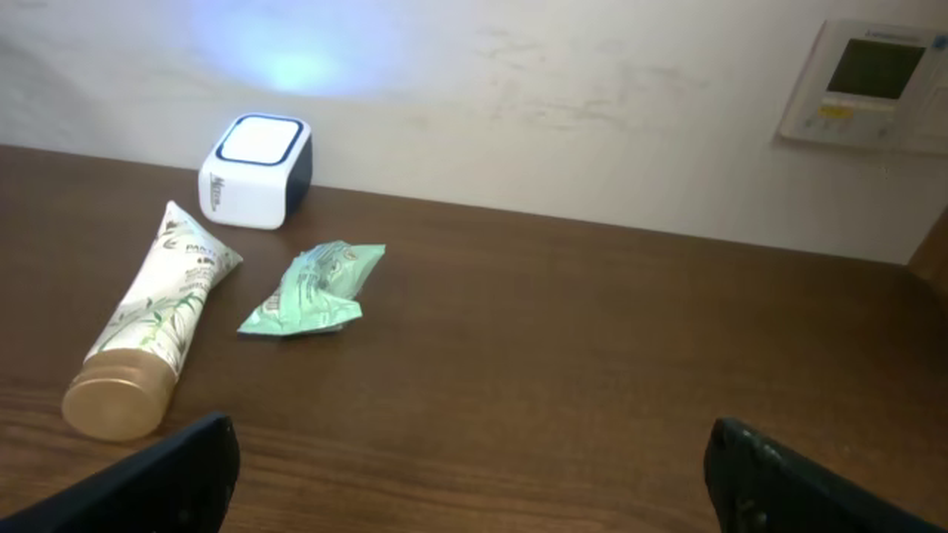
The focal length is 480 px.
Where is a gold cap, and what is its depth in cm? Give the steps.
Position in the image: (119, 397)
Endpoints: (98, 437), (141, 351)
Apparent size = sqrt((141 - 98)^2 + (437 - 351)^2) = 96 px
True size ≈ 5.6 cm
Depth = focal length * true size / apparent size = 480 * 5.6 / 96 = 28.0 cm
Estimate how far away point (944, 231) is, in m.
0.589
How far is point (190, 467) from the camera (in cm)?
8.0
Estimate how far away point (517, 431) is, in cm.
31.3
